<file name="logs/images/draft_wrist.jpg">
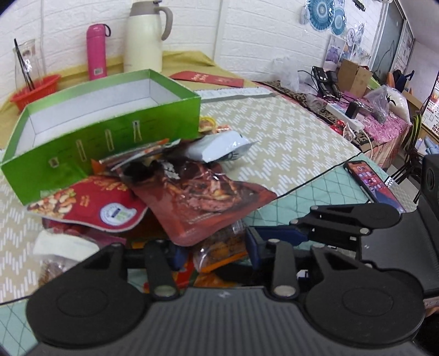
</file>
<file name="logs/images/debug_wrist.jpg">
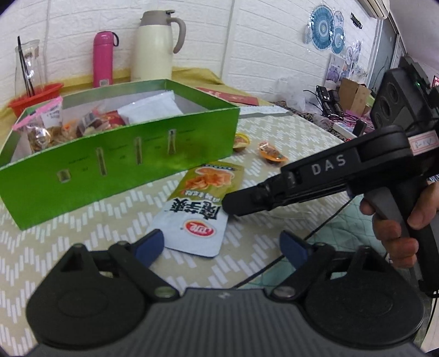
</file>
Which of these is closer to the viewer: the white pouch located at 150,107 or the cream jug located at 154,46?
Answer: white pouch
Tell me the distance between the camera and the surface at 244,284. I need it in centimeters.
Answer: 13.6
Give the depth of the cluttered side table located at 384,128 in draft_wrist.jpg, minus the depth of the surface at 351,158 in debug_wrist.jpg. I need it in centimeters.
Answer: 77.3
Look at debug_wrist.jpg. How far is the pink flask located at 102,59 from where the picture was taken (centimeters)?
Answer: 41.7
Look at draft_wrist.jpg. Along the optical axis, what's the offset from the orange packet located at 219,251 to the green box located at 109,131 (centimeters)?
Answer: 6.0
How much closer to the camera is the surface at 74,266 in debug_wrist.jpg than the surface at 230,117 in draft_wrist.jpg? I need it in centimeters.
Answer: 31.1
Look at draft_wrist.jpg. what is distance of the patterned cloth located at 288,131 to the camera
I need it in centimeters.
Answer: 37.1
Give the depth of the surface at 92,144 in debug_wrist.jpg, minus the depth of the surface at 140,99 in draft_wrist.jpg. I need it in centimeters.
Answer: -24.8
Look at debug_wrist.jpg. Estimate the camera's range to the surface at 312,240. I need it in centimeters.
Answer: 17.8
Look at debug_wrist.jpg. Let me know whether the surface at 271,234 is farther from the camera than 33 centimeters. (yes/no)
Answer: No
